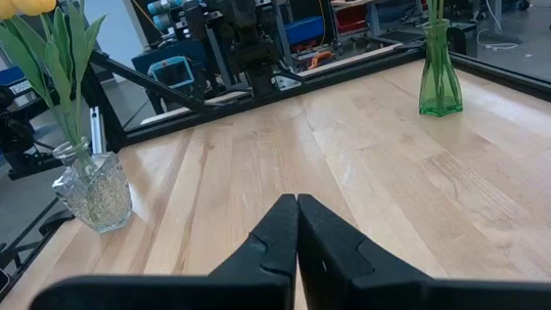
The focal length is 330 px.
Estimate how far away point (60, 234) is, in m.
0.485
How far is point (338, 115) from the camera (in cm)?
58.2
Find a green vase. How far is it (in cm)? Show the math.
Location: (442, 102)
Opposite edges: (441, 21), (441, 116)
Span in the image = 116 − 21 = 95 px
Actual span ≈ 12.8 cm
Depth = focal length × actual span / span in the image = 330 × 12.8 / 95 = 44.5 cm
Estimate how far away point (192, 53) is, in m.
2.809
